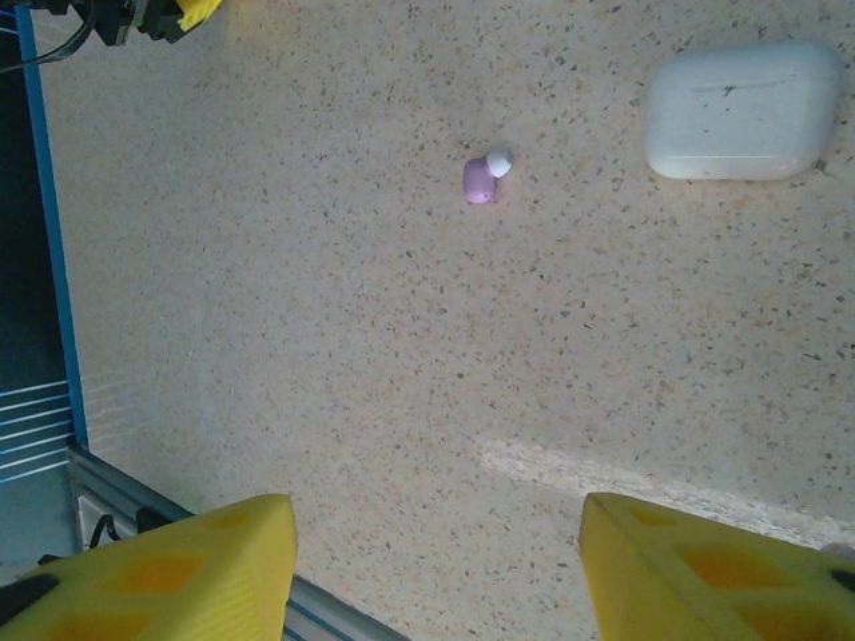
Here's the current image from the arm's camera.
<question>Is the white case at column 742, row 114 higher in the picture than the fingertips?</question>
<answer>yes</answer>
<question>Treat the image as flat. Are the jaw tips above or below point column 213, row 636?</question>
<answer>above</answer>
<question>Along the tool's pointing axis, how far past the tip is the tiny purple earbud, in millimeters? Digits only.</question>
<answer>187</answer>
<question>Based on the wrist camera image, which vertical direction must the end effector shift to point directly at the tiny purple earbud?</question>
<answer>up</answer>
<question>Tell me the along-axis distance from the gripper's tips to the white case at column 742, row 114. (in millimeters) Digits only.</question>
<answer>122</answer>
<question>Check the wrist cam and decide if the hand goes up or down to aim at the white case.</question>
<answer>up</answer>
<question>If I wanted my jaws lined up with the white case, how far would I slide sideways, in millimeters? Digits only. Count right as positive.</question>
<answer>104</answer>
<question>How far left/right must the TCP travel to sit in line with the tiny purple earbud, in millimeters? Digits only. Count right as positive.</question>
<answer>21</answer>
